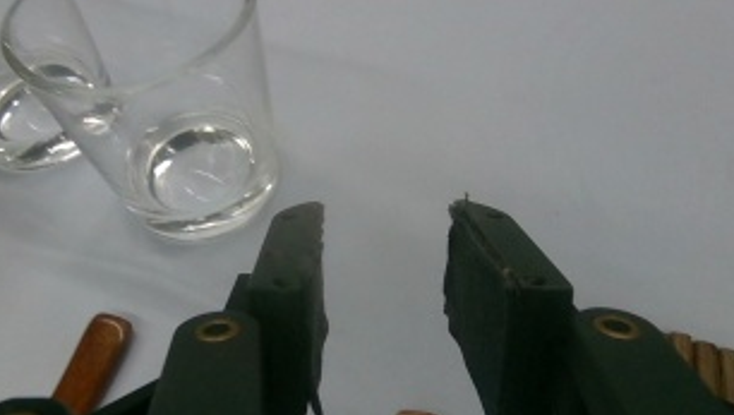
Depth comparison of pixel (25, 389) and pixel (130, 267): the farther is pixel (130, 267).
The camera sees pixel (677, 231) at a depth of 21 cm.
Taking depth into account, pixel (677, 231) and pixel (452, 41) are 14 cm apart.
